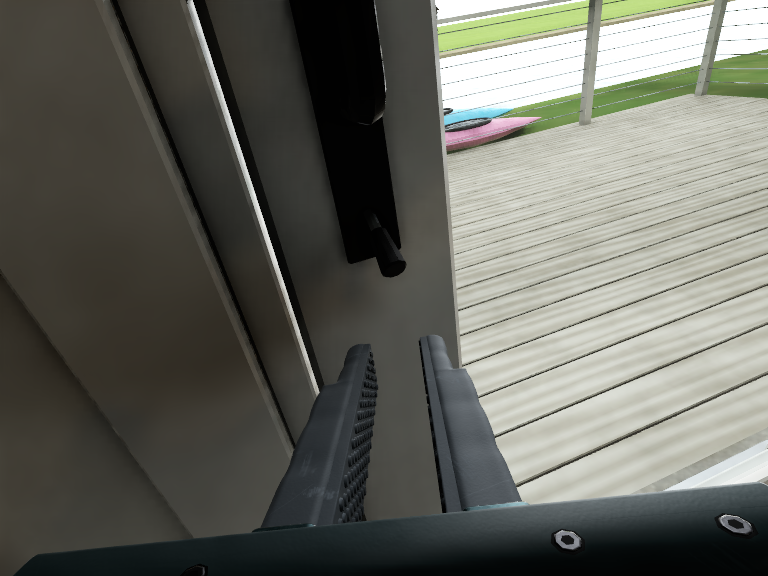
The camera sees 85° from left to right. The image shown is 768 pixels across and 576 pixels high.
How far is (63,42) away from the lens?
0.138 meters

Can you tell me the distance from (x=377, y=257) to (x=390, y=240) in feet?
0.039

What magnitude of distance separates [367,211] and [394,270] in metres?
0.041

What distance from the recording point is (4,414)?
8.08 inches

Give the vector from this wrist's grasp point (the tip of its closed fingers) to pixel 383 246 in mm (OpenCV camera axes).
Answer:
(-7, -59, 17)

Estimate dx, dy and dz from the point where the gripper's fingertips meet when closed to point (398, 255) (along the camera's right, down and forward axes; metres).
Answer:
(0.001, -0.054, 0.015)

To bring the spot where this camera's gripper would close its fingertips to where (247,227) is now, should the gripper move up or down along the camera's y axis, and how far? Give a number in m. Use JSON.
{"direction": "up", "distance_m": 0.066}

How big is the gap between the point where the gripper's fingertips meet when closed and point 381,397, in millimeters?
124

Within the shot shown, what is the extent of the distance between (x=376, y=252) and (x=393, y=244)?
10mm

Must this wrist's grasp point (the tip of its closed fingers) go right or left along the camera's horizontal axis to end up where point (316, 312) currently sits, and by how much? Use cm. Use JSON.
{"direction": "left", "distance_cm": 5.0}

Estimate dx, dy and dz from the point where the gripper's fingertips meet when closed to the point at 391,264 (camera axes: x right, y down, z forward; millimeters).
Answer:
(-3, -49, 12)

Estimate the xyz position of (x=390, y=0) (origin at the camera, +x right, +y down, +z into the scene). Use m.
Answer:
(0.003, -0.139, 0.201)

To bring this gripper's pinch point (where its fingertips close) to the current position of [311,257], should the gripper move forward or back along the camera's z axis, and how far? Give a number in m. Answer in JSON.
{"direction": "forward", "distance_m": 0.043}

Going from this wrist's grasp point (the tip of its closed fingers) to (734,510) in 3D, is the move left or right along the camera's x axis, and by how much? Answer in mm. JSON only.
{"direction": "right", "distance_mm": 46}

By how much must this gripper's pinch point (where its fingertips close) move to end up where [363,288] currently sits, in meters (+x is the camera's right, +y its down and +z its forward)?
(-0.020, -0.037, 0.065)

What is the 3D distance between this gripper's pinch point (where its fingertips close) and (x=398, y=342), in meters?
0.095

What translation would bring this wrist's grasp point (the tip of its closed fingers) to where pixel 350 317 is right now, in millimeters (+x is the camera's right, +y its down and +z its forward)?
(-29, -17, 71)

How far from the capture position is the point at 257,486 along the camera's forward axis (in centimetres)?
25.9

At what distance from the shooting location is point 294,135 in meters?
0.214

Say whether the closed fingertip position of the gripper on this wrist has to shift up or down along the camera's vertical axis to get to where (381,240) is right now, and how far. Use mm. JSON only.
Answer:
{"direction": "up", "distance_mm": 63}
